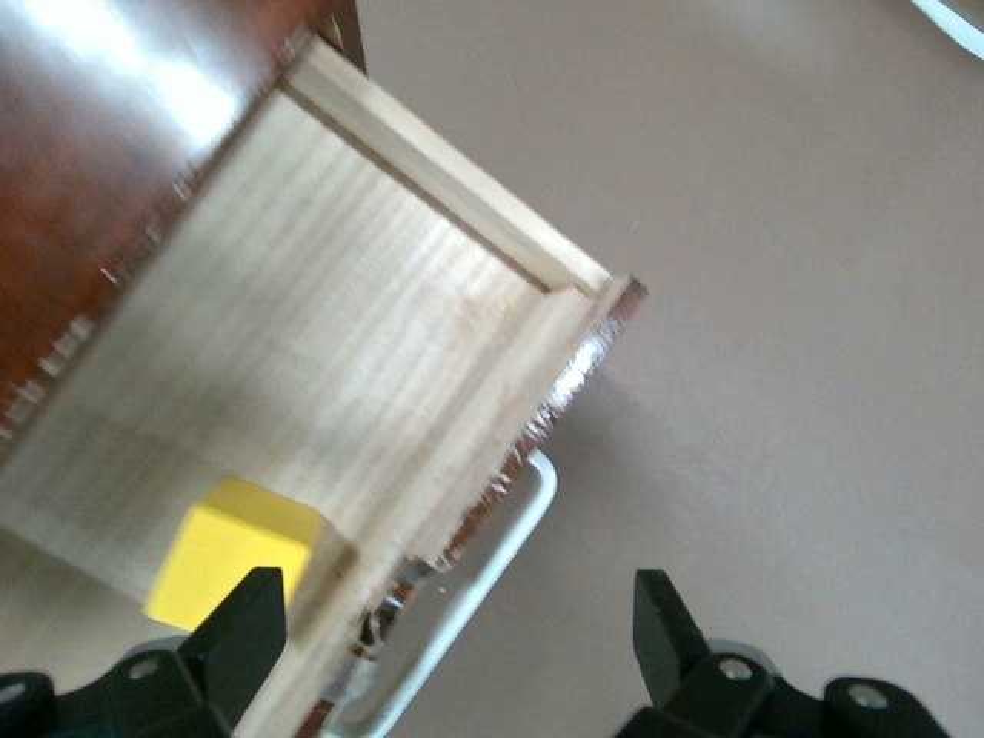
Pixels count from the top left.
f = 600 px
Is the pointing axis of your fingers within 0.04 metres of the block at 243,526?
No
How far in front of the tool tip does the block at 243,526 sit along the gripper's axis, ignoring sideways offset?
0.074 metres ahead.
